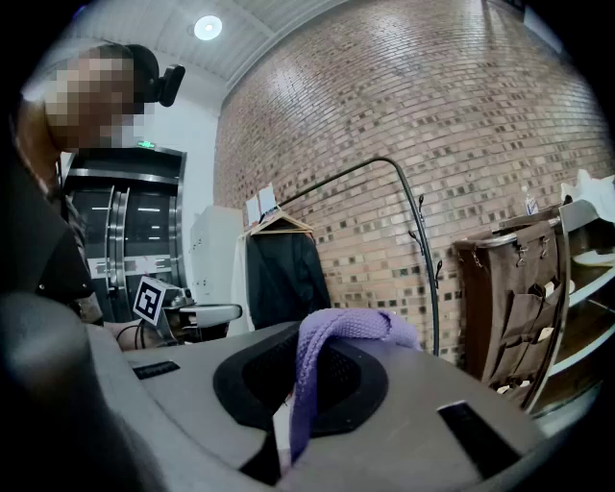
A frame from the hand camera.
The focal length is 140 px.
purple strap (x, y) ... (338,326)
